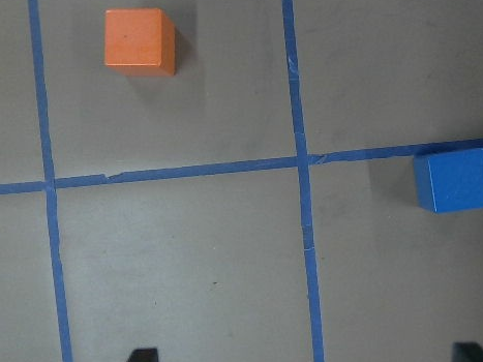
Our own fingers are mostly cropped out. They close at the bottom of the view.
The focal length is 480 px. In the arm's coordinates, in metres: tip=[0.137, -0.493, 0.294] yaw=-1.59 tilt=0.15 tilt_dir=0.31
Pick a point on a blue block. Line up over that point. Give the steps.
Blue block: at (454, 183)
Going straight down, the gripper lands at: (296, 251)
Gap right in the picture ≈ 0.133 m
Gap up in the picture ≈ 0.061 m
Picture right, in the arm's axes = (cos(yaw), sin(yaw)) = (cos(-1.59), sin(-1.59)) = (-0.019, -1.000)
Picture up, in the arm's axes = (-sin(yaw), cos(yaw)) = (1.000, -0.019)
Move = gap right × picture right + gap up × picture up = 0.133 × (-0.019, -1.000) + 0.061 × (1.000, -0.019) = (0.058, -0.134) m
Target = tip + move = (0.137, -0.493) + (0.058, -0.134) = (0.195, -0.627) m
Length of the move = √(0.058² + (-0.134)²) = 0.146 m
Lined up before moving (within 0.02 m)? 0.146 ≥ 0.02, so no
